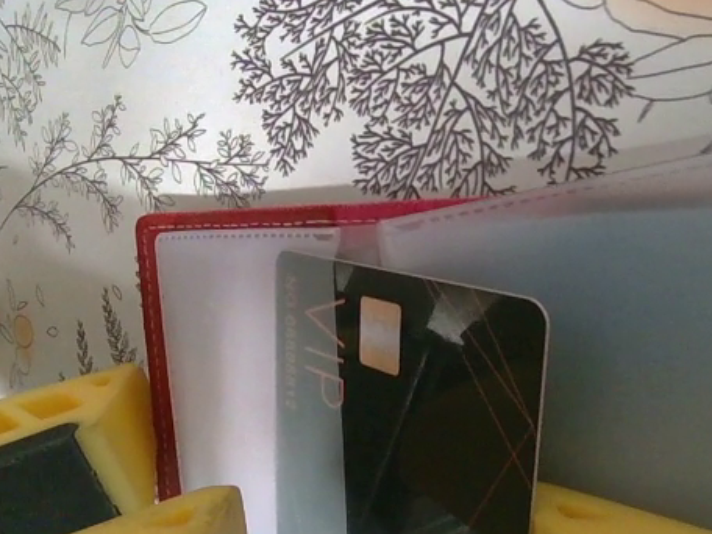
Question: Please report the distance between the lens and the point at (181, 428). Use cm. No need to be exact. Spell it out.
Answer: Fourteen centimetres.

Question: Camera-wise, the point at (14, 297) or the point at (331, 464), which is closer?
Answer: The point at (331, 464).

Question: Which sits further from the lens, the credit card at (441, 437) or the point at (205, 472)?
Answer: The point at (205, 472).

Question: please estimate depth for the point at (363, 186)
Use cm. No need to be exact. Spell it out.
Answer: Eleven centimetres.

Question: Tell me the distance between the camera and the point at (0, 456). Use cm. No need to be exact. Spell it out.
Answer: Ten centimetres.

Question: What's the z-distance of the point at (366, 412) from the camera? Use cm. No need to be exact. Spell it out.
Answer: Ten centimetres.

